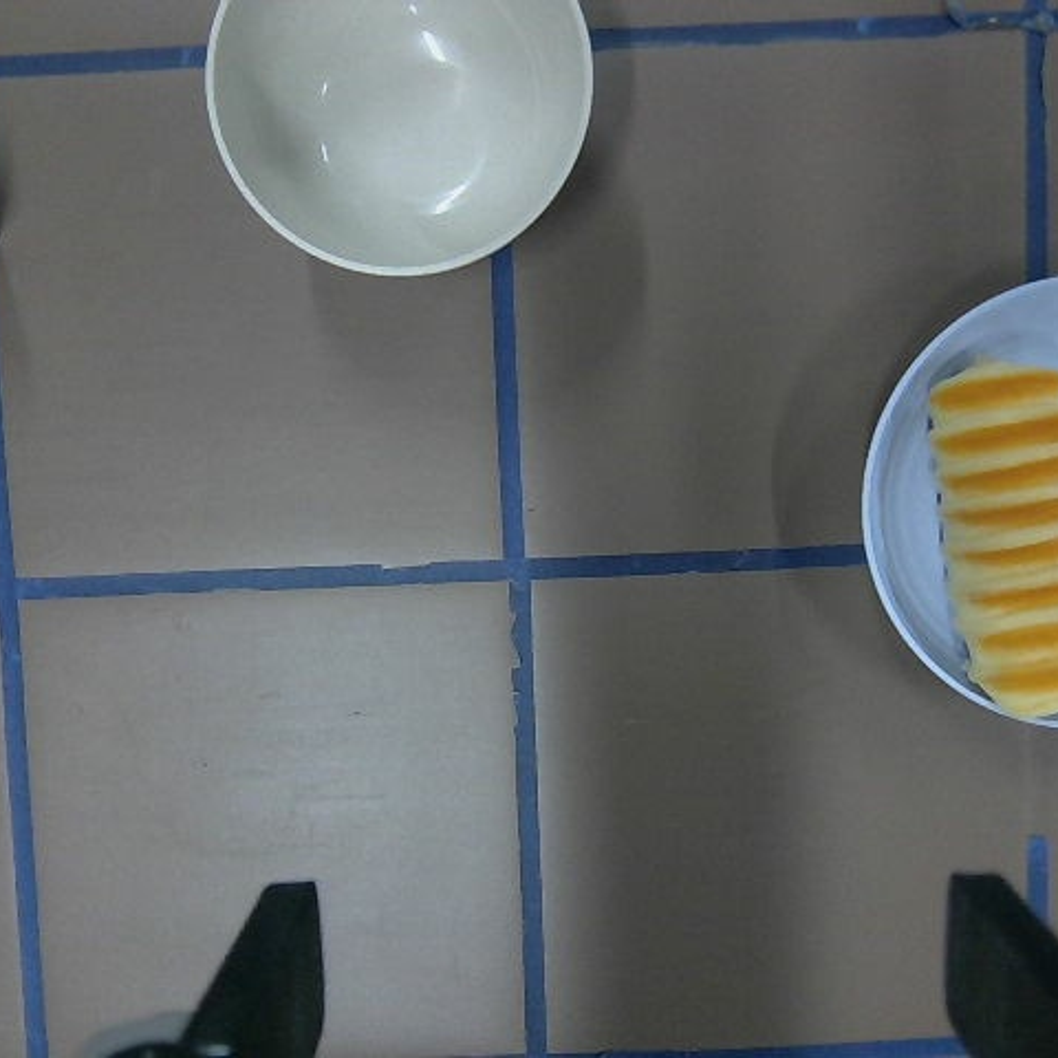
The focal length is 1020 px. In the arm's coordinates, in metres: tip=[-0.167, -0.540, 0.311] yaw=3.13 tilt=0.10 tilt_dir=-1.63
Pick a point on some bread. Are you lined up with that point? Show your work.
Bread: pixel (1034, 605)
Going straight down, the gripper lands at: (578, 644)
Error right in the image ~ 0.190 m
Error up in the image ~ 0.020 m
Image right, in the arm's axes = (cos(yaw), sin(yaw)) = (cos(3.13), sin(3.13)) = (-1.000, 0.012)
Image up, in the arm's axes = (-sin(yaw), cos(yaw)) = (-0.012, -1.000)
Move = error right * image right + error up * image up = 0.190 * (-1.000, 0.012) + 0.020 * (-0.012, -1.000) = (-0.190, -0.018) m
Goal = tip + move = (-0.167, -0.540) + (-0.190, -0.018) = (-0.357, -0.558) m
Distance to move = sqrt((-0.190)**2 + (-0.018)**2) = 0.191 m
Lined up (within 0.02 m)? 0.191 >= 0.02, so no
